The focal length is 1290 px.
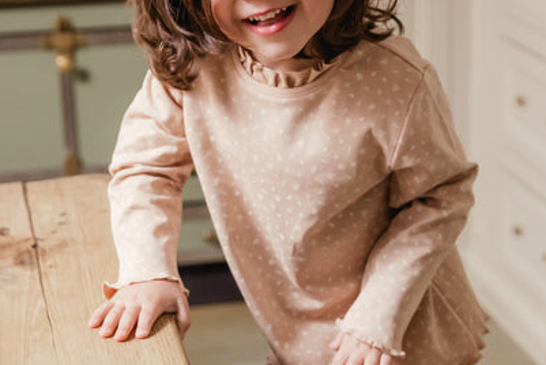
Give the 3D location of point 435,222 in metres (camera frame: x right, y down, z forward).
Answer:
(0.19, 0.05, 1.50)

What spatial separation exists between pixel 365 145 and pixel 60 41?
1.91 meters

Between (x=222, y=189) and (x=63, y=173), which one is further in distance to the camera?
(x=63, y=173)

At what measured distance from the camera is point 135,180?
61.7 inches

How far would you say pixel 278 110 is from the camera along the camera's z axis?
1.49 m

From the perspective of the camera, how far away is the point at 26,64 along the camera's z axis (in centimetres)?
324

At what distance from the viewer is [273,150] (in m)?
1.50

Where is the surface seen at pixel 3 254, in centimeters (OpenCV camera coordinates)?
(-32, 8, 152)

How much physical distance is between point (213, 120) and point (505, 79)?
5.65ft

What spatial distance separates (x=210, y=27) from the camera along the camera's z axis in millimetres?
1454

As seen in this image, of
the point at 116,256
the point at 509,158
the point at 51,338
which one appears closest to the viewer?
the point at 51,338

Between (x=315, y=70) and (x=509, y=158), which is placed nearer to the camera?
(x=315, y=70)

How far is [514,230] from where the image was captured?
312 centimetres

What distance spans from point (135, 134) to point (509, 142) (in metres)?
1.69

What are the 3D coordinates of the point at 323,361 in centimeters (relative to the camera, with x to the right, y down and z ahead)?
(6, 22, 160)

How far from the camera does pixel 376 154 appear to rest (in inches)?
58.1

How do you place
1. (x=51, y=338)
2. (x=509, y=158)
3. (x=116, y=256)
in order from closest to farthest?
(x=51, y=338) → (x=116, y=256) → (x=509, y=158)

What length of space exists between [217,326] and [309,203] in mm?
1861

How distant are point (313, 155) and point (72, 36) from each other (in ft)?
6.18

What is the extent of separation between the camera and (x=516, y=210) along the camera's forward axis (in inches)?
123

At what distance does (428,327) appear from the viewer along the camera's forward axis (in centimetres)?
159

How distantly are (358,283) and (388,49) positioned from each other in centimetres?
30

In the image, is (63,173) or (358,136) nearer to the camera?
(358,136)
